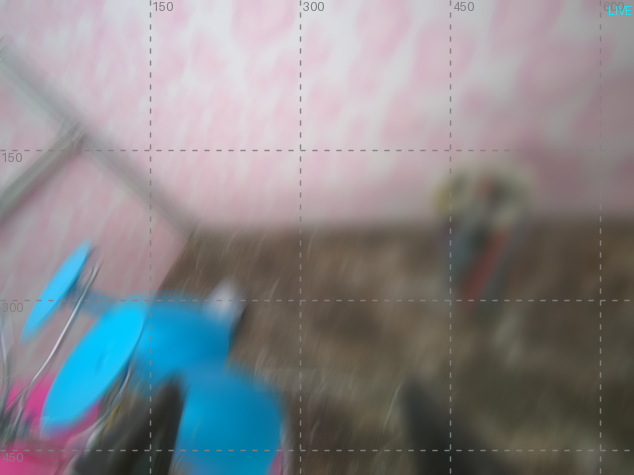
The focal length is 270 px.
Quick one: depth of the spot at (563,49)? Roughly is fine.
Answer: 12in
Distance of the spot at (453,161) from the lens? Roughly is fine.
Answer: 17in
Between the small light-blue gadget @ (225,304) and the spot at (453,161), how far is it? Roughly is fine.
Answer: 19in
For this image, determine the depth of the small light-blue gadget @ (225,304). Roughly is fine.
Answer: 22in
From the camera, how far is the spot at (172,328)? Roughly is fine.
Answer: 10in
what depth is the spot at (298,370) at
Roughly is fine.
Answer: 17in
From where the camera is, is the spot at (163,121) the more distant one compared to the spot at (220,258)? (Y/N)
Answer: N
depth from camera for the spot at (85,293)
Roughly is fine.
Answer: 8in
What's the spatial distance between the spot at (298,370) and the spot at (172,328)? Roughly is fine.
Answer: 10in
